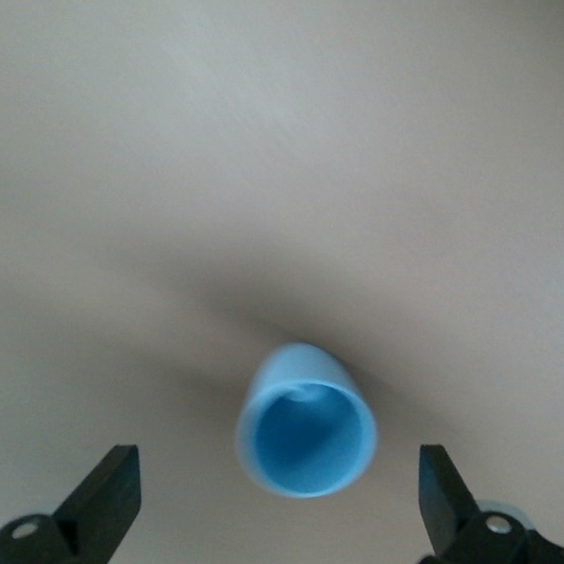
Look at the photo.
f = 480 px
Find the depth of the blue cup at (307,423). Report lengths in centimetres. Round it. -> 37 centimeters
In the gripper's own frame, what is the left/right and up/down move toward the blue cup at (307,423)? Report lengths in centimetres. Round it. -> 1 centimeter right, 7 centimeters down
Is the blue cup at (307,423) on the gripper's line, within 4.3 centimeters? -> nope
